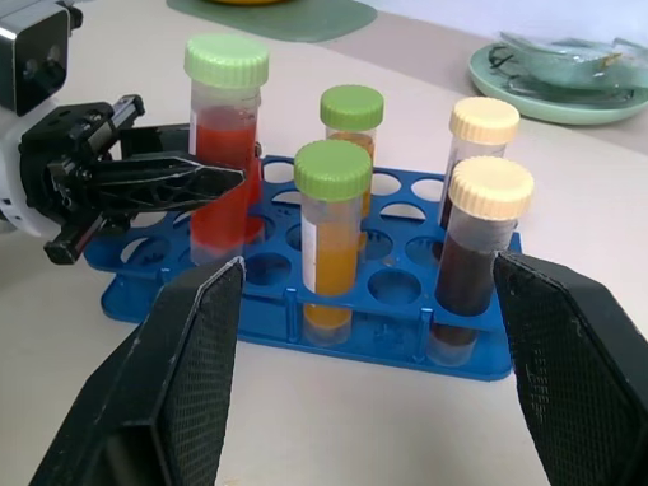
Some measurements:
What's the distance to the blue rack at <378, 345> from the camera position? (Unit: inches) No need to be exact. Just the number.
11
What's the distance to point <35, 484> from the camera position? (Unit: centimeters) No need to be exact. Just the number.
6
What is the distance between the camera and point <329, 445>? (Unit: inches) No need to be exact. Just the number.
9
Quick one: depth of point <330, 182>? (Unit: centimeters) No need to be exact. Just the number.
22
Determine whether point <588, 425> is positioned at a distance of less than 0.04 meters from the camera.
nope
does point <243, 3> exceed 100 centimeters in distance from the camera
nope
